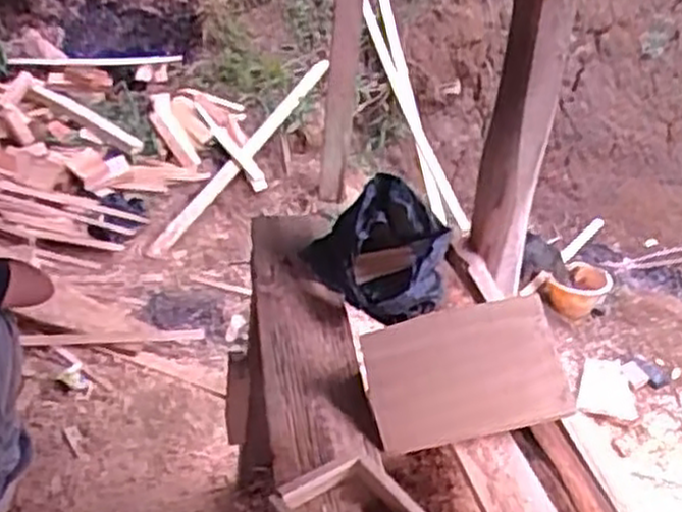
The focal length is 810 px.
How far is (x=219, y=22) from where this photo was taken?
2804mm

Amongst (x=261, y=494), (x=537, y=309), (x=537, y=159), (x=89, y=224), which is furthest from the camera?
(x=89, y=224)

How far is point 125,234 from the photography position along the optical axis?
100.92 inches

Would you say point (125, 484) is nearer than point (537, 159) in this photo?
No

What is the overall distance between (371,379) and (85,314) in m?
1.428

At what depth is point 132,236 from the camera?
2.551 meters

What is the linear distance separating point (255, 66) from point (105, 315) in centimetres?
98.1

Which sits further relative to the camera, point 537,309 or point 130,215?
point 130,215

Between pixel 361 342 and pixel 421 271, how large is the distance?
0.193 m

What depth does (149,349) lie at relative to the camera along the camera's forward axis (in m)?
2.274

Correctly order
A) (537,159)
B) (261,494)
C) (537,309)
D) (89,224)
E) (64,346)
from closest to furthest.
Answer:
(537,309)
(537,159)
(261,494)
(64,346)
(89,224)

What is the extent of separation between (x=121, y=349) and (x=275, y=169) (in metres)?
0.887

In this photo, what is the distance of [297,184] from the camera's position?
9.029ft

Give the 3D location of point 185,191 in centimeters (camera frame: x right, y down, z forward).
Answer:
(-51.0, -21.2, 268.7)

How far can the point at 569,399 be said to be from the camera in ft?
3.746

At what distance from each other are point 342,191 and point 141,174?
0.666 meters

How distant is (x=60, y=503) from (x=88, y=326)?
59.1cm

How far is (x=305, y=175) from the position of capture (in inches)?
109.42

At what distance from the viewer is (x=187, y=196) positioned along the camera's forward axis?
2701mm

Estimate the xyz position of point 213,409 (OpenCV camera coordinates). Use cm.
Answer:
(-33.3, 40.2, 214.7)

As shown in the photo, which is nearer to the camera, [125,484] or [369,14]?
[125,484]

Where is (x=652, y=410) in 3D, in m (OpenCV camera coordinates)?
(1.026, 0.508, 2.623)

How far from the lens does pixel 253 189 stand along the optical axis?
2749mm
